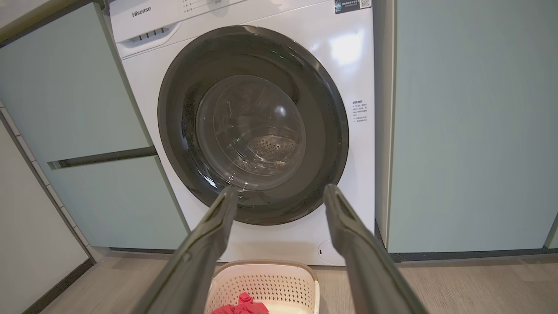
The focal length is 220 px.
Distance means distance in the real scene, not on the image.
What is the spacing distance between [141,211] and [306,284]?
61.4cm

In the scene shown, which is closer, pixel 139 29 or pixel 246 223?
pixel 139 29

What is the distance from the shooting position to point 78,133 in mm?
655

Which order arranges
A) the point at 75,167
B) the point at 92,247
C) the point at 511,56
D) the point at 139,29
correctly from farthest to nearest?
the point at 92,247, the point at 75,167, the point at 139,29, the point at 511,56

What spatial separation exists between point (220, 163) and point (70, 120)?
499 millimetres

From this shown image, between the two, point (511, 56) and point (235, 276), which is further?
point (235, 276)

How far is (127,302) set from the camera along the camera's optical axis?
0.721 meters

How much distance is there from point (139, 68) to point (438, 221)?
871 millimetres

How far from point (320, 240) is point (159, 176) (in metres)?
0.537

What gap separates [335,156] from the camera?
0.482m

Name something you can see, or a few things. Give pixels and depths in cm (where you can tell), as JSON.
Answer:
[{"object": "cream basket", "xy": [270, 279], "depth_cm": 60.1}, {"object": "white washing machine", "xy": [348, 52], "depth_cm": 42.3}, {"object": "red clothes", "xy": [241, 307]}]

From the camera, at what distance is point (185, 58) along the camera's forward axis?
0.465 m

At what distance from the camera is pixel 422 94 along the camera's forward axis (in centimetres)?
43.7

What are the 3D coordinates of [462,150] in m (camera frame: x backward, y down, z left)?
(-0.470, -0.013, -0.414)

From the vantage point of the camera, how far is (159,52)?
0.501m

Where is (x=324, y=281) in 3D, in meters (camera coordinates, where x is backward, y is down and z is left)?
(-0.668, 0.396, -0.144)

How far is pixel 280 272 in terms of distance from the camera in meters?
0.585

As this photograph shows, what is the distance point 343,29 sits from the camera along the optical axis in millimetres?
408
